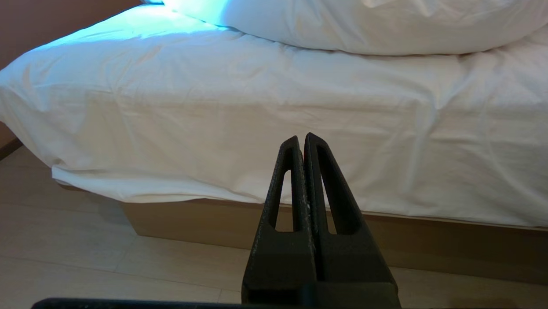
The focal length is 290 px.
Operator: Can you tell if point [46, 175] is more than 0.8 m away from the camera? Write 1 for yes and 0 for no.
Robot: 1
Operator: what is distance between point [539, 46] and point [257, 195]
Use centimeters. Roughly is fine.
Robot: Roughly 58 cm in a straight line.
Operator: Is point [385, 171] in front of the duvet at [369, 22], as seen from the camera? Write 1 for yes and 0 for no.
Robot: 0
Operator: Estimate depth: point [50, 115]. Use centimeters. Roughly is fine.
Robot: 62 cm.
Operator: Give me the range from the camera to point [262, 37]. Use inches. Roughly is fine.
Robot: Close to 25 in.
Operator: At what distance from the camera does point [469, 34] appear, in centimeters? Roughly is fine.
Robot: Around 44 cm.
